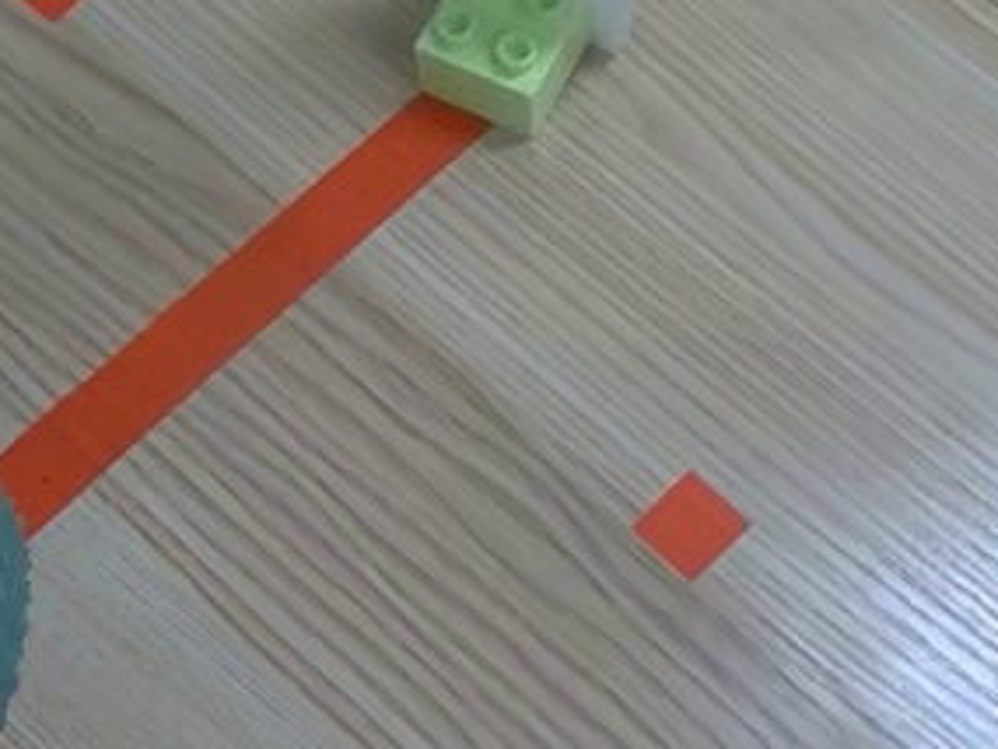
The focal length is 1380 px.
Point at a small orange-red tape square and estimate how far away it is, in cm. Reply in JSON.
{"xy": [688, 530], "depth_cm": 31.5}
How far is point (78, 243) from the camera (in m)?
0.32
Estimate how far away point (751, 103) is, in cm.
35.3
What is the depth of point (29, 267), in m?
0.32
